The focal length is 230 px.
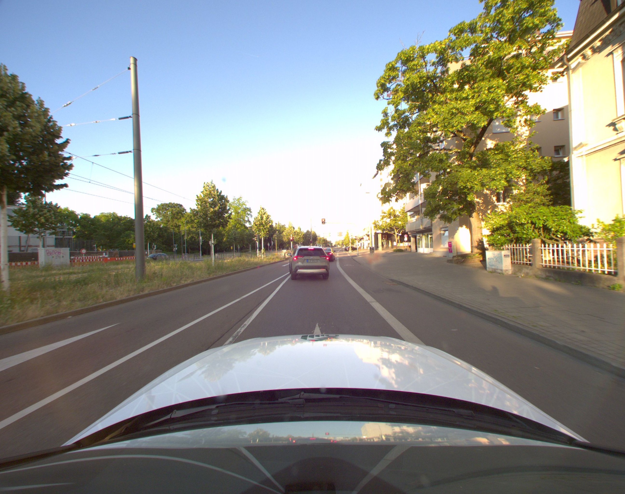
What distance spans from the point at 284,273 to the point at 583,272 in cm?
1256

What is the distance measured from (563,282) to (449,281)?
313 cm

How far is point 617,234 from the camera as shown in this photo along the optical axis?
676cm

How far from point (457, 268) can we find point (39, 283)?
1685 cm

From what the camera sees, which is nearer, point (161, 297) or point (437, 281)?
point (161, 297)

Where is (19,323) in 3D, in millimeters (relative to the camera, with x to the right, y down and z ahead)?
(-5852, 1516, 4607)

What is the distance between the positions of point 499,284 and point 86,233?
300 feet

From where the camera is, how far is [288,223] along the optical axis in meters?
47.0

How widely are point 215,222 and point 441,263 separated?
15.5 metres

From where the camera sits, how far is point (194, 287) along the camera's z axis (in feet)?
30.9

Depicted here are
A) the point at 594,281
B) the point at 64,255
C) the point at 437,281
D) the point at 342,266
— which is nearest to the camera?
the point at 594,281

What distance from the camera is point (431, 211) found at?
13.8 m

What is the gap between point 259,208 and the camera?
2662cm

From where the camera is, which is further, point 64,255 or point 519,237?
point 64,255

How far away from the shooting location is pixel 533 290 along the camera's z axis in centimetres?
653

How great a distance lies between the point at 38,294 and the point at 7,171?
3.30m

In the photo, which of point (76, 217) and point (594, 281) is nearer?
point (594, 281)

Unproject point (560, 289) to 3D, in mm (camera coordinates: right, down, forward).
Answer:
(6775, 1205, 6492)

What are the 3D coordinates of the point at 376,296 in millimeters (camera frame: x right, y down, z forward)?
(1901, 1582, 7414)

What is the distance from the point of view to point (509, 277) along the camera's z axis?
29.1ft

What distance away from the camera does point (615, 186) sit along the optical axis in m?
9.09

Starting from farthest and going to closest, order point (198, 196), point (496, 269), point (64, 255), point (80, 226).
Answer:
point (80, 226) → point (64, 255) → point (198, 196) → point (496, 269)

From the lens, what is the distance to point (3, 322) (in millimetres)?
4681
